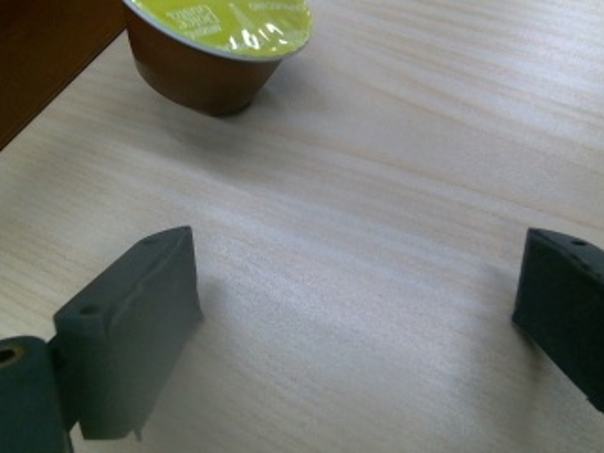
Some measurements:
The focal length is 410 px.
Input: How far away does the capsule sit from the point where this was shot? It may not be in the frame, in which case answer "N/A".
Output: Approximately 9.9 cm.
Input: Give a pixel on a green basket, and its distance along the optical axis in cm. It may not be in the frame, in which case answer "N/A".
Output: N/A
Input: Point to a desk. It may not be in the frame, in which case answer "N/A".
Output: (452, 142)
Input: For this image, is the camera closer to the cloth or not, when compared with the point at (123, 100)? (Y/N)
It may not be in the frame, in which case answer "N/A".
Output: N/A
